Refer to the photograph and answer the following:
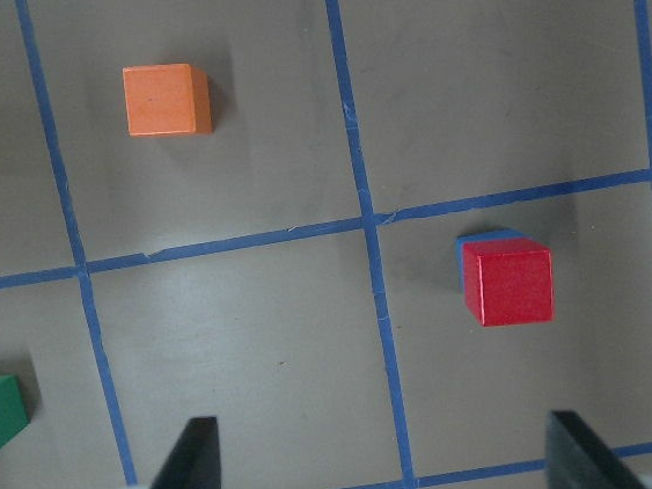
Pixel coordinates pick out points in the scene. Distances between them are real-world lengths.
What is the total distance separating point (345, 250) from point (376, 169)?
0.235 ft

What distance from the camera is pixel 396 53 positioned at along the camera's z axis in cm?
41.9

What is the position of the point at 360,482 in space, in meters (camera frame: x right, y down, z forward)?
(0.031, 0.211, 0.483)

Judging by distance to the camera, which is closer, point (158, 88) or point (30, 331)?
point (158, 88)

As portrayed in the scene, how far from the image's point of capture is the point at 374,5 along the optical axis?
1.357ft

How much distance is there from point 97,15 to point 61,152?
0.370ft

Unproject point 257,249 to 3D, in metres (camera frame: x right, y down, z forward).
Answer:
(-0.057, 0.004, 0.451)

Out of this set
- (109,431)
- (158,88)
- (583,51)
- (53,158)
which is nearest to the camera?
(158,88)

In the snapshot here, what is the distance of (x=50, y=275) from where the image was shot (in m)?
0.462

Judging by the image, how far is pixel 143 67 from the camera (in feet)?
1.253

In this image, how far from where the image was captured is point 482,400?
465mm

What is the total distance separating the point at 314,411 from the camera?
47.3 centimetres

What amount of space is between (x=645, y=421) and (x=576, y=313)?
0.386 ft

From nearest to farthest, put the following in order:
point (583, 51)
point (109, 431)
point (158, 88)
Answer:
point (158, 88) < point (583, 51) < point (109, 431)

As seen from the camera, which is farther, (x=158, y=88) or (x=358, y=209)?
(x=358, y=209)

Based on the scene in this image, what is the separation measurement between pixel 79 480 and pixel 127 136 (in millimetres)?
311

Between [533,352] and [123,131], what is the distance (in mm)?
387

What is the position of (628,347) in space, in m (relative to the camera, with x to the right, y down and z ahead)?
(0.256, 0.087, 0.452)

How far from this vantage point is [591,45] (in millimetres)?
412

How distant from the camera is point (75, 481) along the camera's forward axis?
1.620 ft

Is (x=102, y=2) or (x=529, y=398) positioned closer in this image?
(x=102, y=2)

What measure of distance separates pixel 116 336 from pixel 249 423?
0.137m

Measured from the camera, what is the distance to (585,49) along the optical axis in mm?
412
